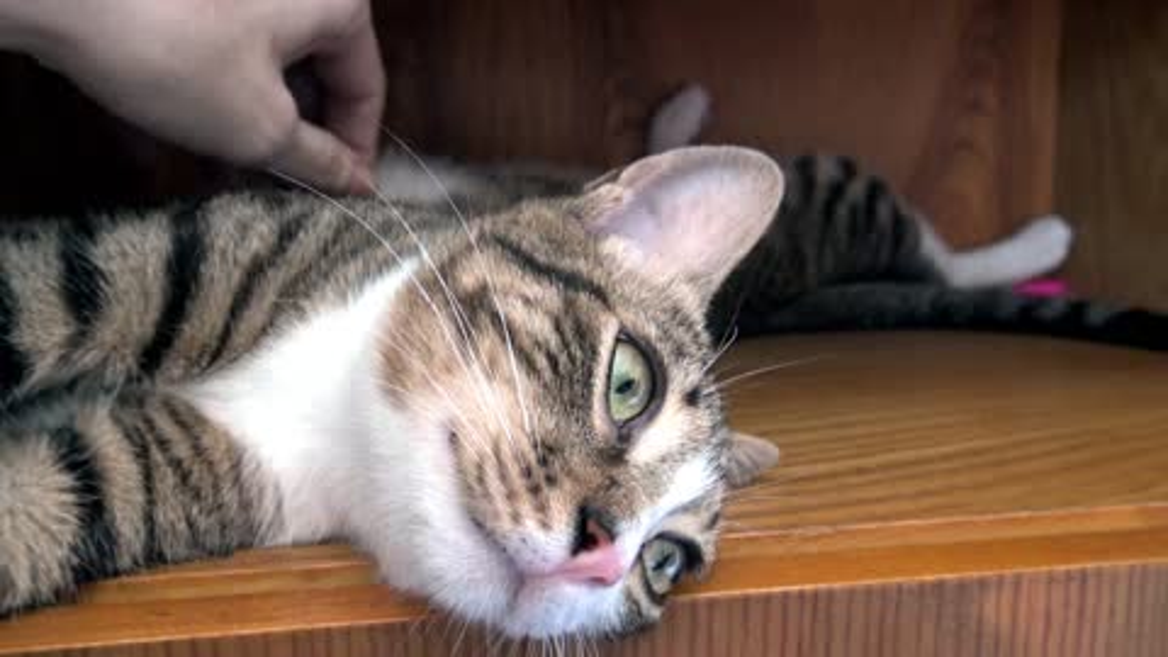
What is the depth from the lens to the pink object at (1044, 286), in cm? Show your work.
Edge pixels: (1014, 287), (1068, 287)
Physical size parallel to the image plane: about 2.4 cm
Size in the image = 1068 - 1014 = 54 px
Focal length: about 860 px
Depth = focal length * physical size / size in the image = 860 * 2.4 / 54 = 38.2 cm
